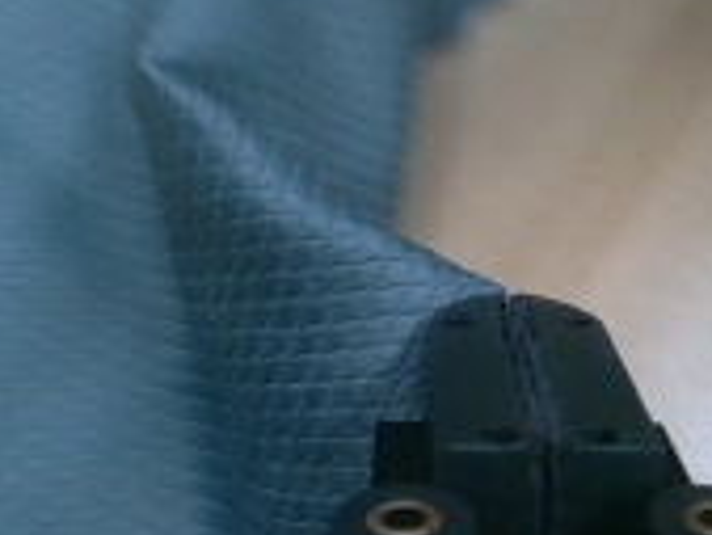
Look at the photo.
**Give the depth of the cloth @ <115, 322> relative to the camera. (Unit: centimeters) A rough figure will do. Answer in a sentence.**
The cloth @ <115, 322> has a depth from the camera of 12 centimeters.

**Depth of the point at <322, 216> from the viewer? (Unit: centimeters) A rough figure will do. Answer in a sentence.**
Looking through the camera, the point at <322, 216> is about 11 centimeters away.

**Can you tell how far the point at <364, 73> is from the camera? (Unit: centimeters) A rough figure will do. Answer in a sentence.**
The camera is separated from the point at <364, 73> by 15 centimeters.

